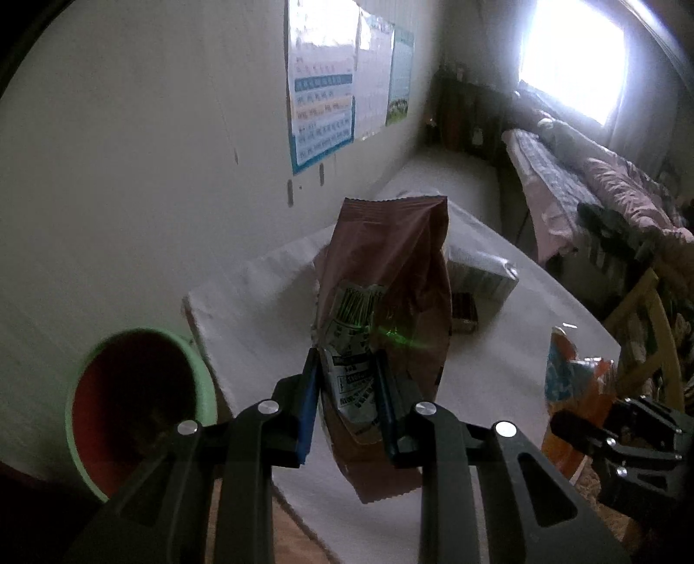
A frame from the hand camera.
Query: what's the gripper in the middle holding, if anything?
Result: it's holding a brownish-pink shiny packet with a barcode label on it.
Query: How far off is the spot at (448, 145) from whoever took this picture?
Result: Somewhere near 2.026 metres.
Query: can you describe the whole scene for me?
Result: it's a dim room with a white-covered table in the middle and a bin with a green rim beside it. calendar-like posters hang on the wall, and a messy bed sits near a bright window in the back. black robot grippers reach in from the bottom and the right side.
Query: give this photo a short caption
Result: robot gripper at work in a dim bedroom
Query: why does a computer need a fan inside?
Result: it moves hot air away from parts like the processor so they don't overheat.
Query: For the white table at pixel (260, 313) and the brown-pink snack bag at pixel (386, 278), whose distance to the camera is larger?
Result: Probably the white table.
